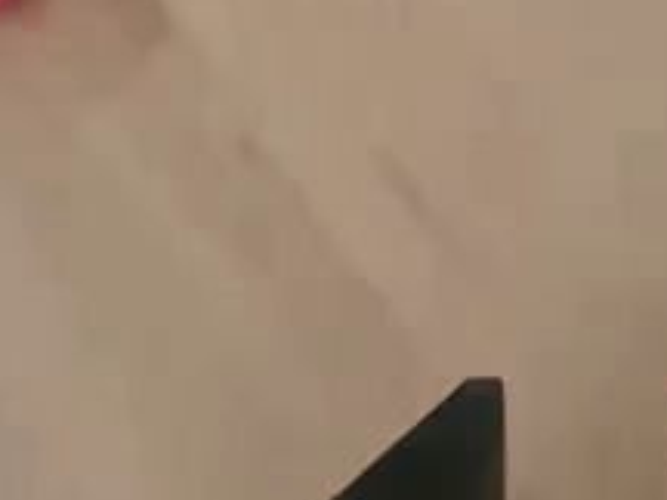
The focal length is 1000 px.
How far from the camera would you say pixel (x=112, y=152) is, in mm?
177 mm
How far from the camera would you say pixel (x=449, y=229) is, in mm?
156 mm
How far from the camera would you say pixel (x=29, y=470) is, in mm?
172 mm
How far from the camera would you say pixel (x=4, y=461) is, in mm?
173 mm
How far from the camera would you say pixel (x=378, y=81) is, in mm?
164 mm
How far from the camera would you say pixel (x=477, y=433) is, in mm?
89 mm
